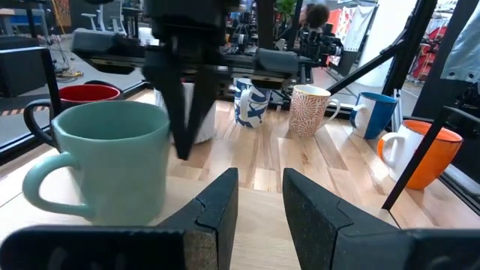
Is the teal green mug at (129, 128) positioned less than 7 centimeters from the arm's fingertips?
nope
